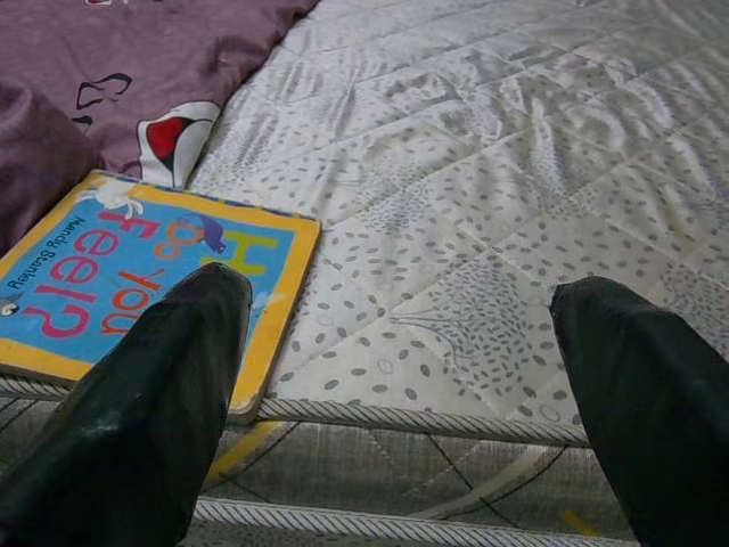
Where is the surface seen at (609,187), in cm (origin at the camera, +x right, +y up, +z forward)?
(21.1, 7.1, 39.7)

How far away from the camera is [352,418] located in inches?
9.87

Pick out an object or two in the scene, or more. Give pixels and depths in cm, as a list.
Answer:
- book (136, 274): 29.5 cm

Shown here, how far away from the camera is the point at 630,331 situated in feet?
0.241

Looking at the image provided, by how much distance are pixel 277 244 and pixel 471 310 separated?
0.140 meters

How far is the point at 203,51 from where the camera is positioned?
47.6 centimetres

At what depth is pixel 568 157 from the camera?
1.404 feet

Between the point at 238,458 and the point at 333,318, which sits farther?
the point at 333,318

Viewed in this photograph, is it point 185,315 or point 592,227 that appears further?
point 592,227

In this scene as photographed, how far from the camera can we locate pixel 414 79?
1.759 ft

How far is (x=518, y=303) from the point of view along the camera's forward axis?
0.307m

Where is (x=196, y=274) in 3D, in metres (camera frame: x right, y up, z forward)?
(-0.032, -0.001, 0.089)

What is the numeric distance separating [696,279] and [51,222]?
17.56 inches

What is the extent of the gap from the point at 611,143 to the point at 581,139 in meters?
0.028

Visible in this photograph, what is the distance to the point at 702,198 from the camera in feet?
1.275

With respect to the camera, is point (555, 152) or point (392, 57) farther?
point (392, 57)

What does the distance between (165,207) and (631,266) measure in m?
0.340

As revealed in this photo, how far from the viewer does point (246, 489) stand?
0.862 ft
